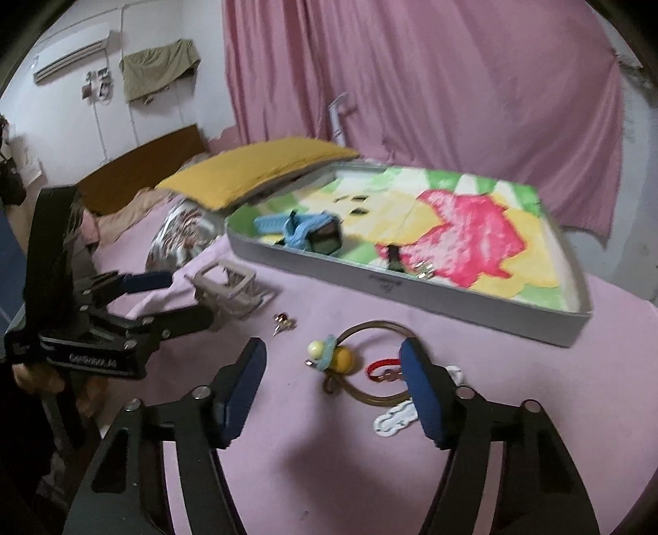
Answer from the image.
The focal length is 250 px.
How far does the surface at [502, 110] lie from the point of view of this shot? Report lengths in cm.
Somewhere near 71.5 cm.
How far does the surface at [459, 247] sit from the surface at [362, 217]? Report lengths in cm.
About 12.0 cm.
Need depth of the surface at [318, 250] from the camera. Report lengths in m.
Close to 0.222 m.
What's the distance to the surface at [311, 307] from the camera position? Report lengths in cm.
The surface at [311, 307] sits about 19.7 cm away.
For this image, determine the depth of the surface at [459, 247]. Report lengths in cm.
23.0 cm from the camera.
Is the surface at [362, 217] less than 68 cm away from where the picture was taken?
Yes
